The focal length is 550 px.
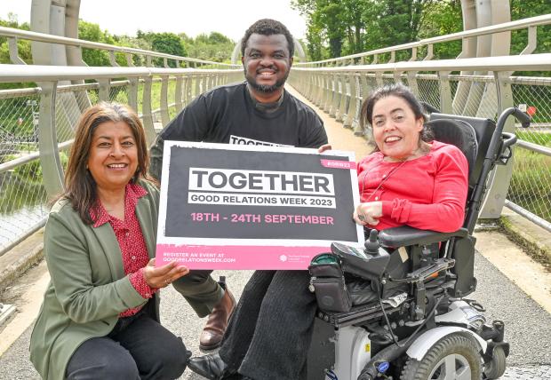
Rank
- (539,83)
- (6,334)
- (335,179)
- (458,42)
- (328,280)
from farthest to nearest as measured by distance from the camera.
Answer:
(458,42), (539,83), (6,334), (335,179), (328,280)

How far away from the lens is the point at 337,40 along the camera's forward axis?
56.8 metres

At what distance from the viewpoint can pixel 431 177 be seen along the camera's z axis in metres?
2.32

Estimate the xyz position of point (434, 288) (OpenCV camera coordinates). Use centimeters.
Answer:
(65, 41, 226)

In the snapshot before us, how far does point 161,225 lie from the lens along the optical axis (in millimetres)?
2049

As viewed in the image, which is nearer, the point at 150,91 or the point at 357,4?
the point at 150,91

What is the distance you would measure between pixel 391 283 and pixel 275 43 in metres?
1.49

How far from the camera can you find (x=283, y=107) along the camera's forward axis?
10.0 feet

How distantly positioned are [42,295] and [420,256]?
7.89 ft

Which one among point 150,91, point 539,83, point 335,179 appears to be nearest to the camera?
point 335,179

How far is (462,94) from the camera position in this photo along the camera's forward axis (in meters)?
5.63

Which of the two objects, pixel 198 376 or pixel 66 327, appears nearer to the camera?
pixel 66 327

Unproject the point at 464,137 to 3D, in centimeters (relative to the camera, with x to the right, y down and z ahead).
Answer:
(85, -24, 250)

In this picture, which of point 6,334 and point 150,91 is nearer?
point 6,334

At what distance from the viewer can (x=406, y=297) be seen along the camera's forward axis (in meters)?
2.14

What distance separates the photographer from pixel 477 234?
4.61 metres

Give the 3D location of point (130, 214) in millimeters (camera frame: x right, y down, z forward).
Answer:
(-594, 100, 2258)

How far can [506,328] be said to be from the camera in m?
3.10

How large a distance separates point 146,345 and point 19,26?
25770mm

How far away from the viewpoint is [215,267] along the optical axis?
2027 millimetres

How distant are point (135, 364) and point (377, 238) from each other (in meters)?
1.02

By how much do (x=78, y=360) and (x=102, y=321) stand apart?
179 millimetres

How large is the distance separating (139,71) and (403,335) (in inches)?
167
